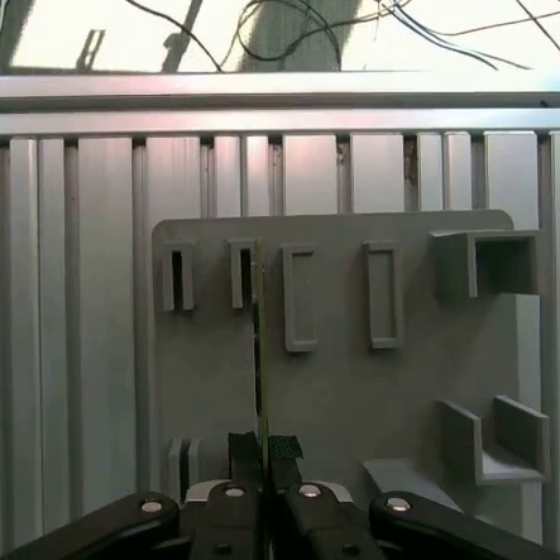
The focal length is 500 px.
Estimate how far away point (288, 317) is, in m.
0.271
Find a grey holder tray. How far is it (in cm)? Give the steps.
Position in the image: (392, 345)
Opposite edges: (145, 364), (516, 353)
Apparent size = √((516 - 145)² + (364 - 353)²) = 371 px
True size ≈ 21.1 cm
Distance = focal length × true size / apparent size = 500 × 21.1 / 371 = 28.4 cm
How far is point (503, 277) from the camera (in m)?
0.270
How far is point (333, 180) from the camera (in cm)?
29.0
